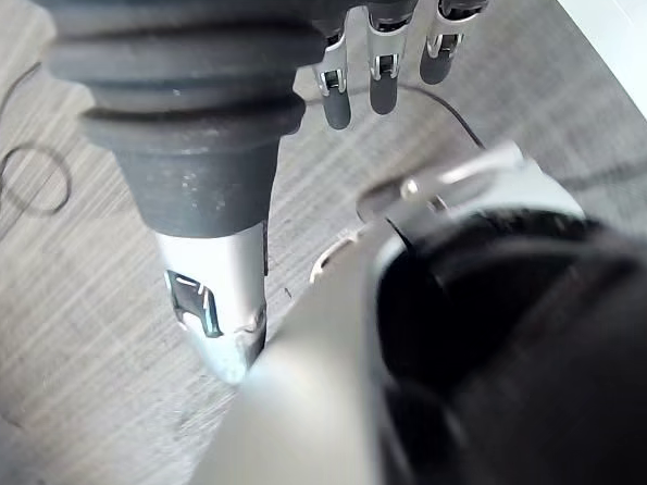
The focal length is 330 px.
The distance between the lens and pixel <344, 113> is 21.8 cm.
From where the picture was taken, pixel <505, 124> is about 55.6 cm away.
The image puts pixel <95, 371> at a depth of 73.2 cm.
Of pixel <85, 360> and pixel <377, 273>, the more distant from the viewpoint is pixel <85, 360>.
Pixel <163, 402> has a depth from the camera of 70.9 cm.
The estimated depth of pixel <75, 243> from the camera is 72.2 cm.
